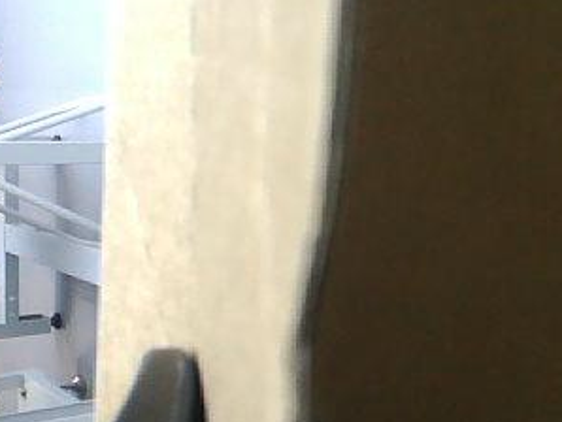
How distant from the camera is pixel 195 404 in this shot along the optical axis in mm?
101

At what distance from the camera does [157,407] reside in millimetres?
99

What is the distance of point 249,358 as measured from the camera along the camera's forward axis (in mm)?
100

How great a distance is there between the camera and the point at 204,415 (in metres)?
0.101
